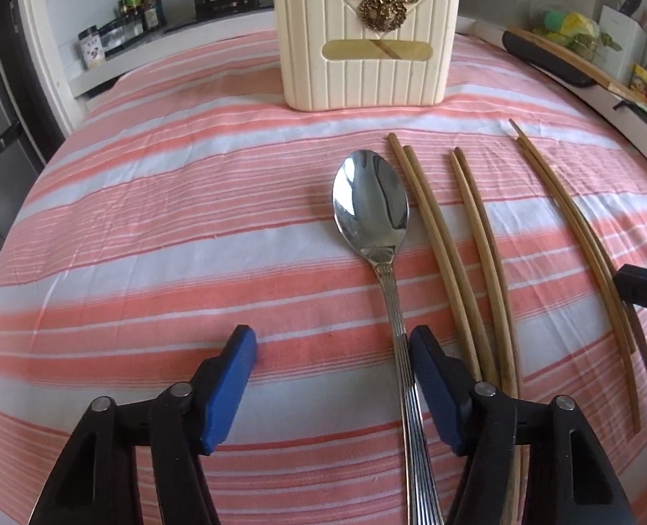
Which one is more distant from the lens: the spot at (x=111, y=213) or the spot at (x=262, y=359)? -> The spot at (x=111, y=213)
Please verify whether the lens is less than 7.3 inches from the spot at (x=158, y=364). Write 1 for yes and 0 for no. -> 1
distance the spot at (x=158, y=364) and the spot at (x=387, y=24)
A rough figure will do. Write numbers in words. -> Eleven inches
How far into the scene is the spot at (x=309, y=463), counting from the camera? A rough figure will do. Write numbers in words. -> Four inches
